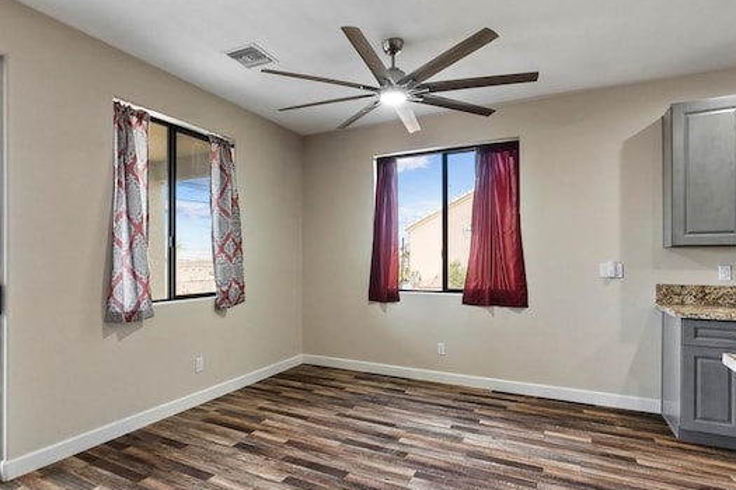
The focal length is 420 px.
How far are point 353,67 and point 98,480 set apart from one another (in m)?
3.29

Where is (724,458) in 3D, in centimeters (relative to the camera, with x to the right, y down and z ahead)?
(228, 138, 276)

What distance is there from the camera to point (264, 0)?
97.2 inches

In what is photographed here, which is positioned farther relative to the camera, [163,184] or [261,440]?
[163,184]

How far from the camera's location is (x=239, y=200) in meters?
4.09

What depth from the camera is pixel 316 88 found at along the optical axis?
148 inches

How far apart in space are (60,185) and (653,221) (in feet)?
14.8

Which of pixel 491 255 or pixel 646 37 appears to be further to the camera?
pixel 491 255

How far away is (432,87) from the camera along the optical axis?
2661mm

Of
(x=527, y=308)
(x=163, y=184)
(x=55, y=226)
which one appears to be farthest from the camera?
(x=527, y=308)

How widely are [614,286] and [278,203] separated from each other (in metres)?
3.42

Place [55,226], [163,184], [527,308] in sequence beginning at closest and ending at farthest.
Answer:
[55,226] < [163,184] < [527,308]

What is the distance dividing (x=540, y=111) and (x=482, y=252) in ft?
4.66

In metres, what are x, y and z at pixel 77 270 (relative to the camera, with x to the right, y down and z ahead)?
(-1.95, 0.17, 2.70)

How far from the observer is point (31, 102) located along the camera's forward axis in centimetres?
247

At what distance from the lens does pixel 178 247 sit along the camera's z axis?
11.7ft

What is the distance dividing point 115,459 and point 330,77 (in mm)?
3216

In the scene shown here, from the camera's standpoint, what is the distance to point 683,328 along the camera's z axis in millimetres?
2996

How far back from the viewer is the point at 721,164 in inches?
126

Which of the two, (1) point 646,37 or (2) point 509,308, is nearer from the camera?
(1) point 646,37

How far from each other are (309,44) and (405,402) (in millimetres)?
3040

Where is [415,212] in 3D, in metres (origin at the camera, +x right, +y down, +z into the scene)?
(0.52, -0.36, 4.68)

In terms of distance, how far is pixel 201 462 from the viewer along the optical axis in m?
2.56
